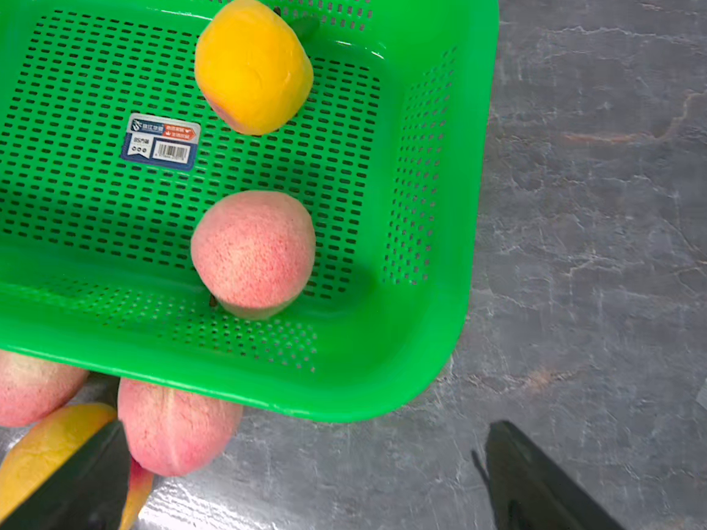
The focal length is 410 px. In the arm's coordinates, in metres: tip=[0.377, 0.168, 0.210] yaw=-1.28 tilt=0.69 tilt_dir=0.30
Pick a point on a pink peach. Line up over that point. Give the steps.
Pink peach: at (253, 252)
Spot straight below the gripper: (303, 379)
Error right in the image: about -0.027 m
Error up in the image: about 0.059 m
Image right, in the arm's axes = (cos(yaw), sin(yaw)) = (cos(-1.28), sin(-1.28)) = (0.287, -0.958)
Image up, in the arm's axes = (-sin(yaw), cos(yaw)) = (0.958, 0.287)
Move = error right * image right + error up * image up = -0.027 * (0.287, -0.958) + 0.059 * (0.958, 0.287) = (0.049, 0.043) m
New position = tip + move = (0.377, 0.168) + (0.049, 0.043) = (0.426, 0.211) m
Length of the move = sqrt(0.049^2 + 0.043^2) = 0.065 m
Lined up before moving (within 0.02 m)? 0.065 >= 0.02, so no
